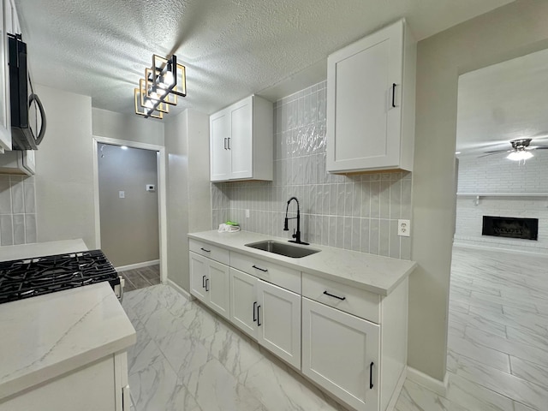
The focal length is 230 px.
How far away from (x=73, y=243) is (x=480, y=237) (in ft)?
26.8

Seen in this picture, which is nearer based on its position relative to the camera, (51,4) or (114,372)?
(114,372)

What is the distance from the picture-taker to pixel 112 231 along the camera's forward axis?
12.3ft

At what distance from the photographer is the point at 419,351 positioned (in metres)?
1.58

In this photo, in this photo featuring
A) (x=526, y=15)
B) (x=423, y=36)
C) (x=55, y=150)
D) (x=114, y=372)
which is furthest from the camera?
(x=55, y=150)

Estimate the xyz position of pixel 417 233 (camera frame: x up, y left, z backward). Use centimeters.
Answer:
(-19, -98, -156)

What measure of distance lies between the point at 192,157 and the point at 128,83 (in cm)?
93

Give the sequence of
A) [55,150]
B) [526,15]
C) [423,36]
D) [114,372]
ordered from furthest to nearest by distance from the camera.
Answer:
[55,150] → [423,36] → [526,15] → [114,372]

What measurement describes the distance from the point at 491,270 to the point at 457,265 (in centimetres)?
47

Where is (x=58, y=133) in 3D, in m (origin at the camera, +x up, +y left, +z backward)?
(0.70, 2.07, -2.20)

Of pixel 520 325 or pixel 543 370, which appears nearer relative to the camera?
pixel 543 370

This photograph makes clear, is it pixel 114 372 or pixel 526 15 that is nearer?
pixel 114 372

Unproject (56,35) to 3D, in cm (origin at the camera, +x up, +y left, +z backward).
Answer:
(108, 138, -145)

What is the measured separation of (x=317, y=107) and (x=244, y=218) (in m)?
1.54

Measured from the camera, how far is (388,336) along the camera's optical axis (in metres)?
1.29

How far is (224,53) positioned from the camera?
1.66m

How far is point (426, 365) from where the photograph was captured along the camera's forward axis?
1.56 metres

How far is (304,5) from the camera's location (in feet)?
4.07

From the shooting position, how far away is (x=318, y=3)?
123cm

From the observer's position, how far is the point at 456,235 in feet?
20.8

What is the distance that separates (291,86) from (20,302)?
2260 mm

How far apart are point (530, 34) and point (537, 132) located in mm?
3775

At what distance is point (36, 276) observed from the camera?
1.14 meters
